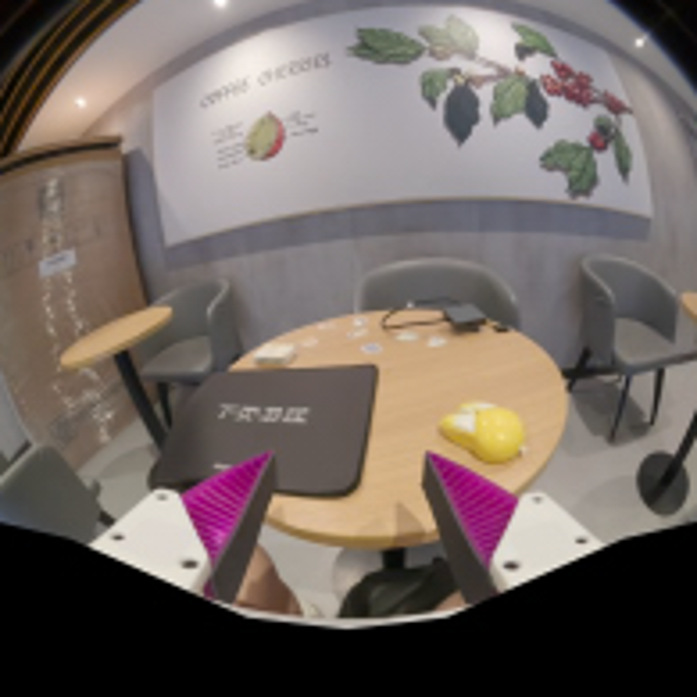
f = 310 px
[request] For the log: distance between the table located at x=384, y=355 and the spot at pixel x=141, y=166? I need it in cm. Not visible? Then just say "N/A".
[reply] about 199.4 centimeters
